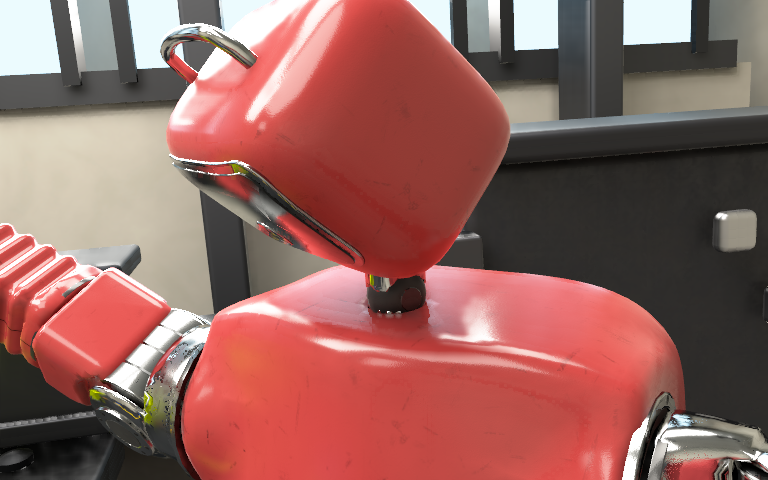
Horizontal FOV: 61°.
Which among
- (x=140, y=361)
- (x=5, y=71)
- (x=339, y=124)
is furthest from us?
(x=5, y=71)

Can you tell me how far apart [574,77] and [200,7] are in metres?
1.461

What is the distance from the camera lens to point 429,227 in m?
0.304

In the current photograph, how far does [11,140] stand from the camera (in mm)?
2447

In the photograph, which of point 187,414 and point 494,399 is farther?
point 187,414

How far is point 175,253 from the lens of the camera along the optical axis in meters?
2.637

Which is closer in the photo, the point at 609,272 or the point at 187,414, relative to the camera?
the point at 187,414

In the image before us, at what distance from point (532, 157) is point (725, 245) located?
52.2 centimetres

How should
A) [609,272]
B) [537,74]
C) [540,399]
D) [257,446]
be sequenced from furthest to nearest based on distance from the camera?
[537,74], [609,272], [257,446], [540,399]

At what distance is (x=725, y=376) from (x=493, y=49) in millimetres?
1630

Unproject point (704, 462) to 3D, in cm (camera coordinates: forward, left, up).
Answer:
(30.9, -15.2, -10.6)

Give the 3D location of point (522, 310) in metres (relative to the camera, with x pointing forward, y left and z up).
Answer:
(0.381, -0.081, -0.041)

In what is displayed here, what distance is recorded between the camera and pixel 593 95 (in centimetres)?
251.7

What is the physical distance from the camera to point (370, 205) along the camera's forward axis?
288 millimetres

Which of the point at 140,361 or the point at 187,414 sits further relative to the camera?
the point at 140,361

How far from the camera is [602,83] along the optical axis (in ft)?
8.237

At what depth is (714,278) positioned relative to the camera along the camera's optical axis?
5.430ft

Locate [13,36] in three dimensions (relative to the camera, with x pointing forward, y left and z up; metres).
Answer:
(2.369, 1.348, 0.740)

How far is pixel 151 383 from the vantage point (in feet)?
1.620

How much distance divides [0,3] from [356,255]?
102.18 inches

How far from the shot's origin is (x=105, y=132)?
250.5 centimetres

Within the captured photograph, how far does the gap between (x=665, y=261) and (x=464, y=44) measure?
1.388m

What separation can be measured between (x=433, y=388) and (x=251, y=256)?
242.5cm
